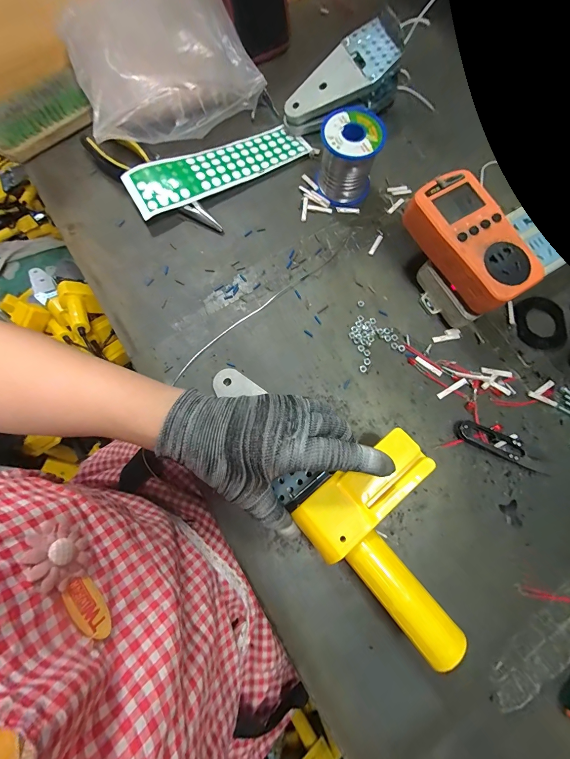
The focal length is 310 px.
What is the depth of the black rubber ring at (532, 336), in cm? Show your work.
Edge pixels: (514, 322), (565, 322)
True size ≈ 5.5 cm
Apparent size = 565 − 514 = 51 px
Depth = focal length × true size / apparent size = 310 × 5.5 / 51 = 33.4 cm
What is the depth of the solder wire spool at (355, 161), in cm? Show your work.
Edge pixels: (355, 105), (349, 207)
True size ≈ 11.3 cm
Apparent size = √((355 − 349)² + (207 − 105)²) = 102 px
Depth = focal length × true size / apparent size = 310 × 11.3 / 102 = 34.3 cm
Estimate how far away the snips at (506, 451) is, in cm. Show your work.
Edge pixels: (453, 432), (549, 475)
True size ≈ 10.0 cm
Apparent size = √((549 − 453)² + (475 − 432)²) = 105 px
Depth = focal length × true size / apparent size = 310 × 10.0 / 105 = 29.5 cm
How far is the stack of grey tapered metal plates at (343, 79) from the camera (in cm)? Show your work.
Edge pixels: (285, 129), (403, 40)
True size ≈ 18.3 cm
Apparent size = √((403 − 285)² + (129 − 40)²) = 148 px
Depth = focal length × true size / apparent size = 310 × 18.3 / 148 = 38.3 cm
